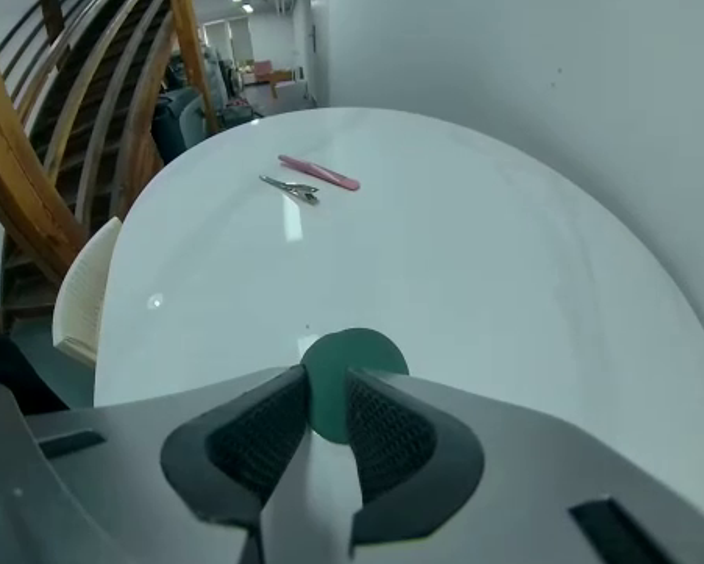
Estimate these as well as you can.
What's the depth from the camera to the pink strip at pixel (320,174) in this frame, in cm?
Approx. 23 cm.

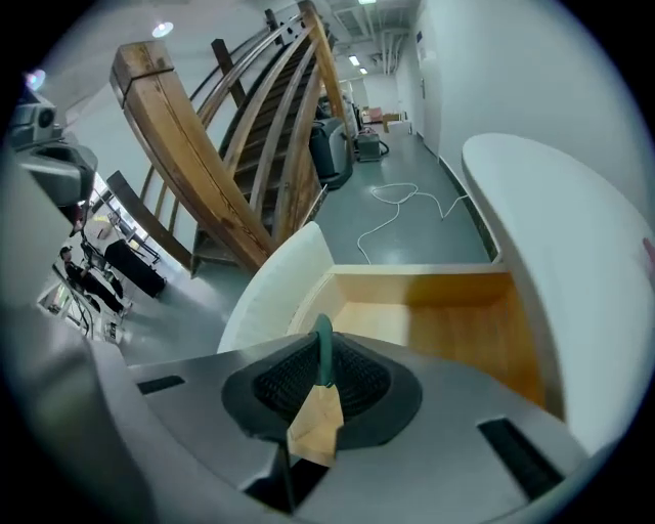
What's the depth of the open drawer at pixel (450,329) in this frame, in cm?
Approx. 20 cm.

